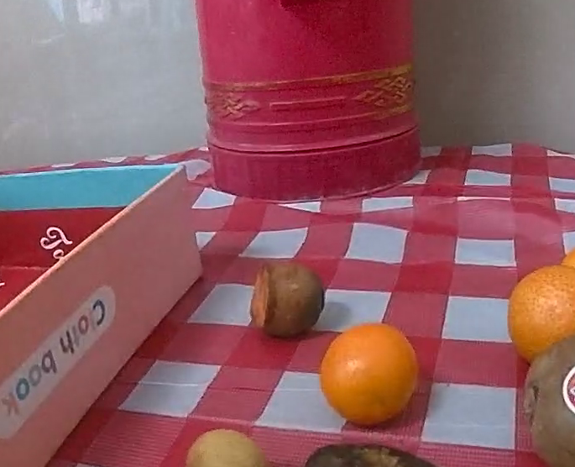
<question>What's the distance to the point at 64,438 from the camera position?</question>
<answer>20 cm</answer>
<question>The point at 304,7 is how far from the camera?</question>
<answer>34 cm</answer>
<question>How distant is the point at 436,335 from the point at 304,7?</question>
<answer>21 cm</answer>
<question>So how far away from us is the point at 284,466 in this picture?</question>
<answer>18 cm</answer>
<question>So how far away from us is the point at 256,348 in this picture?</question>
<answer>25 cm</answer>
